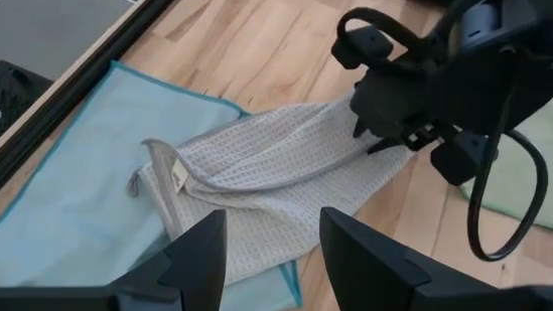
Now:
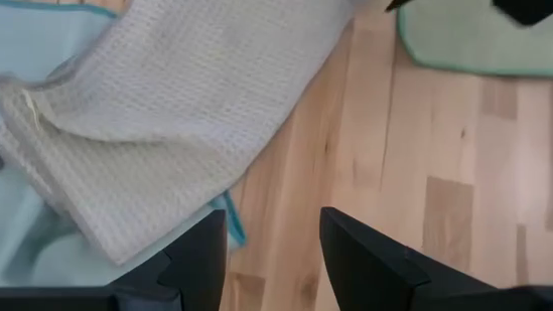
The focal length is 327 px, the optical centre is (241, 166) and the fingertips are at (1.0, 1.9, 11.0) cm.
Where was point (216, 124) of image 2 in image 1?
[299, 205]
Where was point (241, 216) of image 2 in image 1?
[301, 283]
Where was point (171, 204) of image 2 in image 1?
[253, 257]
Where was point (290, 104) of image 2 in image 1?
[357, 205]
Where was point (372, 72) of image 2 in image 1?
[428, 196]
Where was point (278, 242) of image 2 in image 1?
out of view
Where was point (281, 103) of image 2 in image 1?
[350, 202]
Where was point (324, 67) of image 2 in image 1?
[389, 184]
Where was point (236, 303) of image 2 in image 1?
out of view
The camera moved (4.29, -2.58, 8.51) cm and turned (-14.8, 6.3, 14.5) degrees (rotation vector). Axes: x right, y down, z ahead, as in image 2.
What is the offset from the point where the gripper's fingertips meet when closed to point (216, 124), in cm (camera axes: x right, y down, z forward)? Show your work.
Match in image 1: (299, 205)
Lens distortion: small
Corrected for the turn = (299, 205) rotated by (14.8, -6.3, -14.5) degrees = (260, 110)
Shift in x = 260 - 216 = 44 px
Pixels from centre = 260 - 241 = 19 px
Depth = (focal length * move right - pixels from centre * move ahead) / shift = (327 * 4.29 - 19 * 8.51) / 44 = (1402.83 - 161.69) / 44 = 1241.14 / 44 = 28.2 cm
Right of the camera = (x - centre x) * depth / focal length = (216 - 241) * 28.2 / 327 = -2.2 cm
Down from the camera = (y - centre y) * depth / focal length = (124 - 166) * 28.2 / 327 = -3.6 cm
Offset = (right, down, depth) - fingertips = (-2.2, -3.6, 28.2) - (1.0, 1.9, 11.0) = (-3.2, -5.5, 17.2) cm
Between the fingers? no
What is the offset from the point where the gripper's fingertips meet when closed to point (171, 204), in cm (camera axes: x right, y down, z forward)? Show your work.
Match in image 1: (253, 257)
Lens distortion: small
Corrected for the turn = (253, 257) rotated by (14.8, -6.3, -14.5) degrees = (229, 170)
Shift in x = 229 - 171 = 58 px
Pixels from centre = 229 - 241 = -12 px
Depth = (focal length * move right - pixels from centre * move ahead) / shift = (327 * 4.29 - (-12) * 8.51) / 58 = (1402.83 - (-102.12)) / 58 = 1504.95 / 58 = 25.9 cm
Right of the camera = (x - centre x) * depth / focal length = (171 - 241) * 25.9 / 327 = -5.5 cm
Down from the camera = (y - centre y) * depth / focal length = (204 - 166) * 25.9 / 327 = 3.0 cm
Offset = (right, down, depth) - fingertips = (-5.5, 3.0, 25.9) - (1.0, 1.9, 11.0) = (-6.5, 1.1, 14.9) cm
Between the fingers? no
